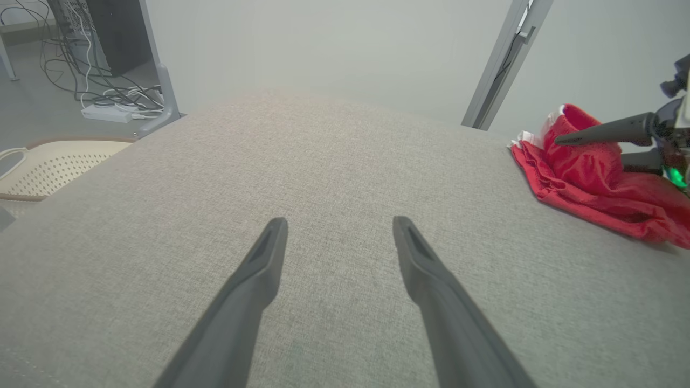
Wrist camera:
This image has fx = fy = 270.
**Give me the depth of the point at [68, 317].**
Approx. 15.2 cm.

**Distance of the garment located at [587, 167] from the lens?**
Approx. 24.5 cm.

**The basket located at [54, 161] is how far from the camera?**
Approx. 67.3 cm.

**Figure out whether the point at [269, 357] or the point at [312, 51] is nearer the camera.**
The point at [269, 357].

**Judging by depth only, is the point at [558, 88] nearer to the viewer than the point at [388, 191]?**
Nope.

